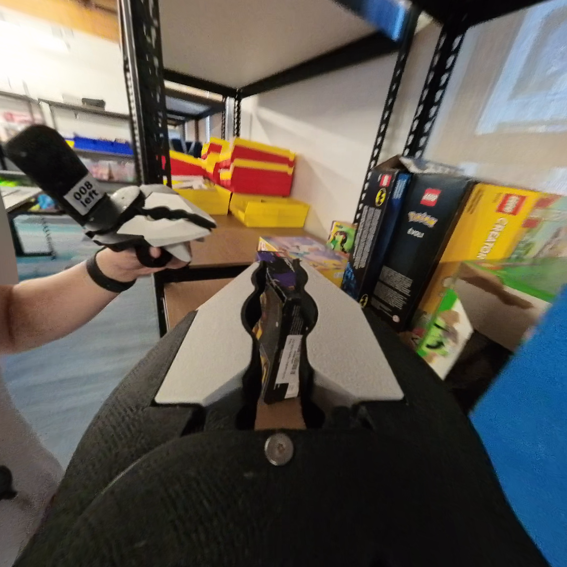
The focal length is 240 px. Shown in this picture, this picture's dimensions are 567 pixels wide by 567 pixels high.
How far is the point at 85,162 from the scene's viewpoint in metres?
4.306

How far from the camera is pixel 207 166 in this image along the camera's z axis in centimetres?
127.6

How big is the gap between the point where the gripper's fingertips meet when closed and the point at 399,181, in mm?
279

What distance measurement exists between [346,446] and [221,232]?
85.8 cm

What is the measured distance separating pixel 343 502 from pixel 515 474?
171 millimetres

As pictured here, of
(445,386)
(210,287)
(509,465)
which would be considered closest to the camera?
(445,386)

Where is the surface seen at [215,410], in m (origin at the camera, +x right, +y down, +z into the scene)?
(-0.017, 0.033, 0.061)

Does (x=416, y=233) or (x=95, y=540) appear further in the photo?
(x=416, y=233)

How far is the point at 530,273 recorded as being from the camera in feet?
0.764

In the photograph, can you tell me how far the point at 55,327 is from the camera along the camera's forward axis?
1.174ft

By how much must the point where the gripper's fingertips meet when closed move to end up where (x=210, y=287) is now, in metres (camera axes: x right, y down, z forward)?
(-0.150, 0.022, 0.337)

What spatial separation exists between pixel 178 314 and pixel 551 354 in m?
0.415

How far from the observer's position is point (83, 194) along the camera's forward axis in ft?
0.840

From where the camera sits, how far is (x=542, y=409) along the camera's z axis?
12.6 cm

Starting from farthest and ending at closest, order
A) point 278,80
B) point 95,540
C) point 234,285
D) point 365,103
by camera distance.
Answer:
1. point 278,80
2. point 365,103
3. point 234,285
4. point 95,540

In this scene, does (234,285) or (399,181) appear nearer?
(234,285)

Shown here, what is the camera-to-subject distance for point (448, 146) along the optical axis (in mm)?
548

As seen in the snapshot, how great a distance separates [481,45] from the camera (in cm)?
47.3

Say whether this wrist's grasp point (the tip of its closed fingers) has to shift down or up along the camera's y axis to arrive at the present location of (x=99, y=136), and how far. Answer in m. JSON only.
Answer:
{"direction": "up", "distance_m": 2.717}

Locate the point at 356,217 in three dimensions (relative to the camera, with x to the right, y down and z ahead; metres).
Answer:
(0.240, -0.218, 0.785)

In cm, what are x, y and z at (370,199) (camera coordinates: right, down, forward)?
(13.6, -13.1, 37.1)

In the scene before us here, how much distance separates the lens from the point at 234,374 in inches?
2.76

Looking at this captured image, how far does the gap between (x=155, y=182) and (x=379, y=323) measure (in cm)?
42.3

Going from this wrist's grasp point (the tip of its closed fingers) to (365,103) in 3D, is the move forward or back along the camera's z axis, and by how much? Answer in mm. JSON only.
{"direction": "forward", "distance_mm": 578}

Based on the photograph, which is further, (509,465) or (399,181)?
(399,181)

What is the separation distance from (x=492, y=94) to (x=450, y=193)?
37.5cm

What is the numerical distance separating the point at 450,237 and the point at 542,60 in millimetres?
406
